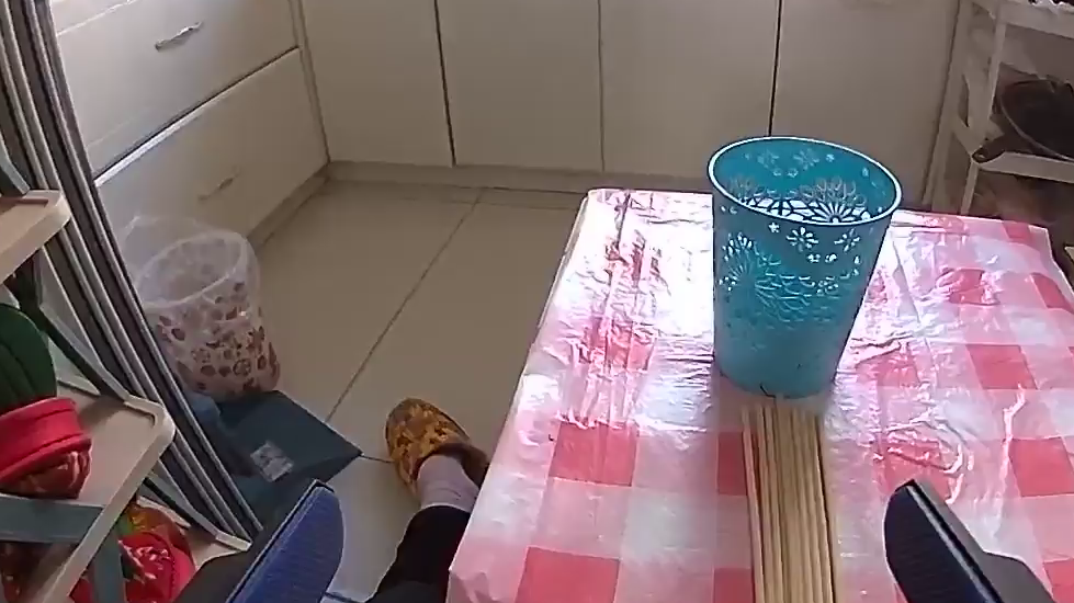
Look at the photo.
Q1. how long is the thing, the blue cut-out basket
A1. 195 mm

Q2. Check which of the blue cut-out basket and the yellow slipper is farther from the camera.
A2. the yellow slipper

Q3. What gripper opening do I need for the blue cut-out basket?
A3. 109 mm

